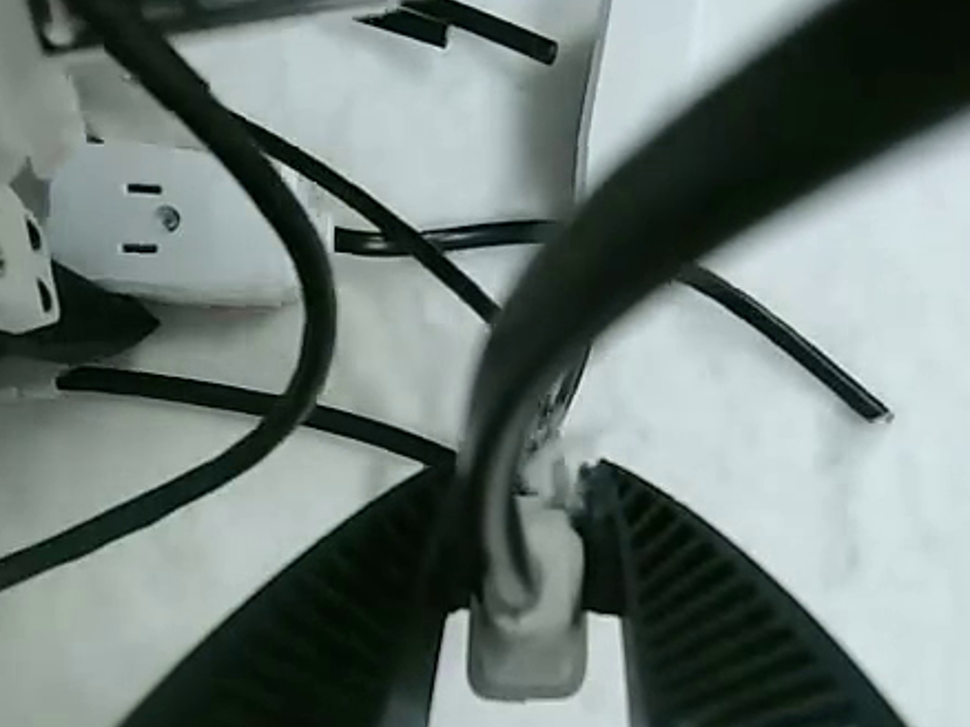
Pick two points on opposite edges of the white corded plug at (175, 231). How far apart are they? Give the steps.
Actual size: about 3.0 cm
Opposite edges: (167, 300), (185, 152)
Size in pixels = sqrt((185 - 167)^2 + (300 - 152)^2) = 149 px
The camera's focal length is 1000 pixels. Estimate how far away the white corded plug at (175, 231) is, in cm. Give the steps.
Distance = focal length * actual size / size in pixels = 1000 * 3.0 / 149 = 20.1 cm
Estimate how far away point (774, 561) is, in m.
0.216
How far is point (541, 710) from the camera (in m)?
0.210
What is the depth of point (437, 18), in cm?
22.2
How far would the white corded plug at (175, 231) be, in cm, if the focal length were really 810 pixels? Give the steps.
Distance = focal length * actual size / size in pixels = 810 * 3.0 / 149 = 16.3 cm
